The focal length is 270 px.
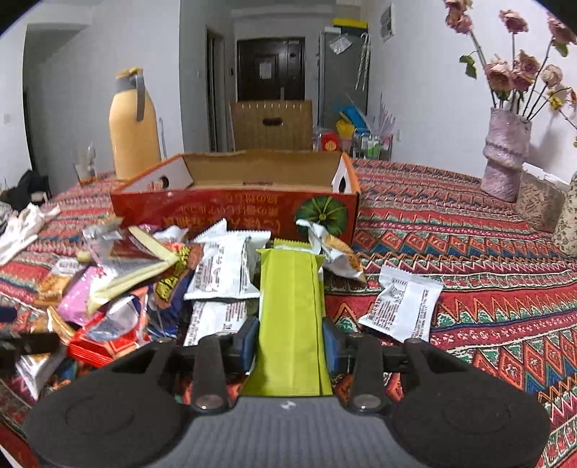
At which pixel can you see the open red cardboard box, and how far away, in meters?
(234, 212), 0.296 meters

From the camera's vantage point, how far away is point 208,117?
3144 millimetres

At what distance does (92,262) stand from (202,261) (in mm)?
157

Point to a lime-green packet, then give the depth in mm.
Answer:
(290, 317), 134 mm

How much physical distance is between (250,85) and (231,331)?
16.359ft

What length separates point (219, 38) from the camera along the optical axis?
113.67 inches

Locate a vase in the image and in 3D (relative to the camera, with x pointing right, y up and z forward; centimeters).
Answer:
(507,155), at (53.2, 25.5, 45.5)

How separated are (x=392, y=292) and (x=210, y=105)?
12.491 feet

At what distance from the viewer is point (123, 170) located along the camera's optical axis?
23.22 inches

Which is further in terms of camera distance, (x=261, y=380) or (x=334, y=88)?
(x=334, y=88)

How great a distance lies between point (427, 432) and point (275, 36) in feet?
16.876

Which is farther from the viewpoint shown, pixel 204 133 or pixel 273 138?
pixel 204 133

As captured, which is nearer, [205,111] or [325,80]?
[325,80]

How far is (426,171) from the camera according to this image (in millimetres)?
652

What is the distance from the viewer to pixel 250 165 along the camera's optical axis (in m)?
0.485

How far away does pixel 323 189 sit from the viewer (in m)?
0.480

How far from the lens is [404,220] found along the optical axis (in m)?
0.378

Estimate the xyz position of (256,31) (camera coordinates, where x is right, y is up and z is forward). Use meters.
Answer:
(-0.569, 3.948, 3.350)

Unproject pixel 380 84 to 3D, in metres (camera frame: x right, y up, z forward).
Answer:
(0.852, 1.649, 2.022)

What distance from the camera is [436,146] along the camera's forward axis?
1135 millimetres
